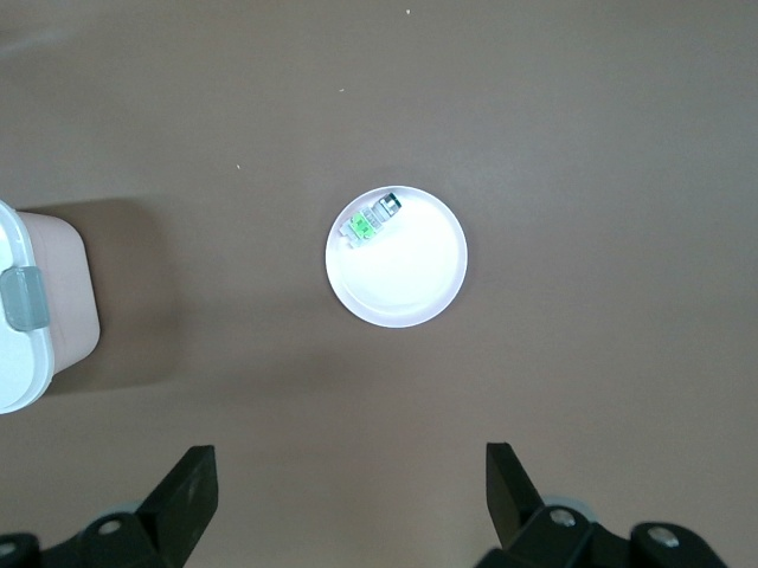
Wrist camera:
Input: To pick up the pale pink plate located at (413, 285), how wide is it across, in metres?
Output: 0.186 metres
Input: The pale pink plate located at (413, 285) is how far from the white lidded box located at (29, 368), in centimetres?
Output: 44.5 centimetres
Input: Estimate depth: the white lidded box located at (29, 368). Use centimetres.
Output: 47.7 centimetres
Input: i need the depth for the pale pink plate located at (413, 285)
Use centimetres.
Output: 61.6 centimetres
